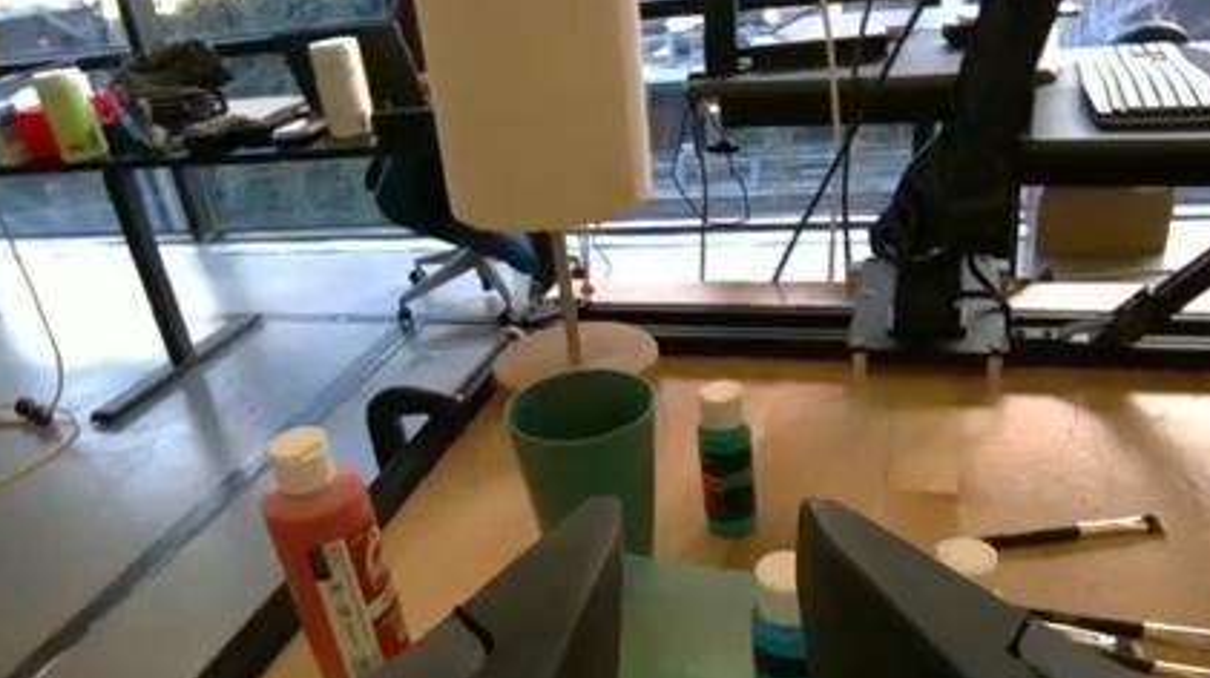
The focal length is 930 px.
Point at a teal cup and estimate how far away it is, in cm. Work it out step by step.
Pixel: (564, 409)
Edge pixels: (518, 461), (653, 461)
Size in pixels = 653 − 518 = 135 px
Physical size ≈ 7.4 cm
Distance = focal length × physical size / size in pixels = 930 × 7.4 / 135 = 51.0 cm
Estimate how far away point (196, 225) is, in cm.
417.0
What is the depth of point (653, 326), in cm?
89.1
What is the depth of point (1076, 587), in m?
0.525
